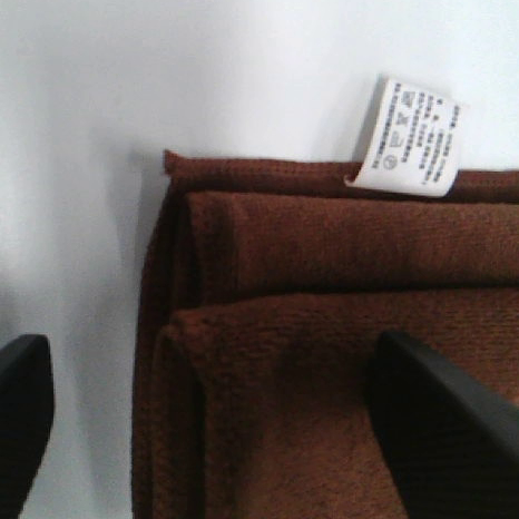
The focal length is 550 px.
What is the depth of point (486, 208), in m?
0.15
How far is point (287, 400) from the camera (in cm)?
11.5
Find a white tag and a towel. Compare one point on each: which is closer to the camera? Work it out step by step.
White tag: pixel (405, 136), depth ≈ 14.8 cm
Towel: pixel (349, 352), depth ≈ 11.9 cm
Depths: 11.9 < 14.8
Answer: towel
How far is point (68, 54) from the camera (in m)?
0.13
